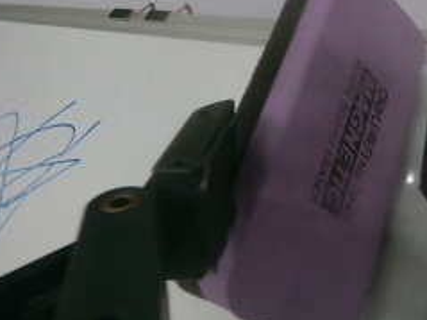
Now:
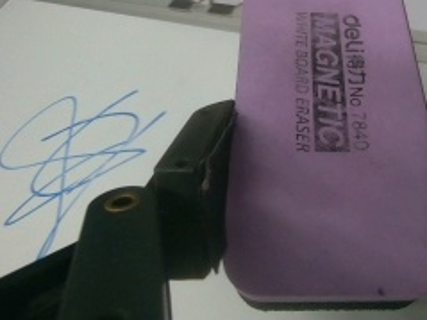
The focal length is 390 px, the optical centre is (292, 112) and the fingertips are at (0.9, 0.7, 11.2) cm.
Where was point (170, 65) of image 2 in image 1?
[108, 74]
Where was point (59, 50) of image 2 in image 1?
[6, 67]
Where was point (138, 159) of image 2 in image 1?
[72, 169]
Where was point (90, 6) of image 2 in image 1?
[36, 21]
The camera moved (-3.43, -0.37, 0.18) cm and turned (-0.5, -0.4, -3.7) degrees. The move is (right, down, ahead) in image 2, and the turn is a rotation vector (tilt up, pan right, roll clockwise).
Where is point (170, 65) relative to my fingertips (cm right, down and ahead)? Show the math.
In image 1: (108, 74)
Lens distortion: small
With the camera's turn undone = (108, 74) rotated by (0.5, 0.4, 3.7) degrees = (114, 59)
Disparity in x = 114 - 170 = -56 px
Pixels from centre = 114 - 292 = -178 px
Depth = (focal length * move right - pixels from centre * move ahead) / disparity = (390 * (-3.43) - (-178) * 0.18) / (-56) = (-1337.7 - (-32.04)) / (-56) = -1305.66 / (-56) = 23.3 cm
Right of the camera = (x - centre x) * depth / focal length = (170 - 292) * 23.3 / 390 = -7.3 cm
Down from the camera = (y - centre y) * depth / focal length = (65 - 112) * 23.3 / 390 = -2.8 cm
From the fingertips = (right, down, depth) - fingertips = (-7.3, -2.8, 23.3) - (0.9, 0.7, 11.2) = (-8.2, -3.5, 12.1) cm
Between the fingers? no
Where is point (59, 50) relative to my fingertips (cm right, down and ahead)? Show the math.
In image 1: (6, 67)
Lens distortion: small
With the camera's turn undone = (6, 67) rotated by (0.5, 0.4, 3.7) degrees = (13, 46)
Disparity in x = 13 - 59 = -46 px
Pixels from centre = 13 - 292 = -279 px
Depth = (focal length * move right - pixels from centre * move ahead) / disparity = (390 * (-3.43) - (-279) * 0.18) / (-46) = (-1337.7 - (-50.22)) / (-46) = -1287.48 / (-46) = 28.0 cm
Right of the camera: about -16.9 cm
Down from the camera: about -4.4 cm
From the fingertips = (right, down, depth) - fingertips = (-16.9, -4.4, 28.0) - (0.9, 0.7, 11.2) = (-17.8, -5.1, 16.8) cm
Between the fingers? no
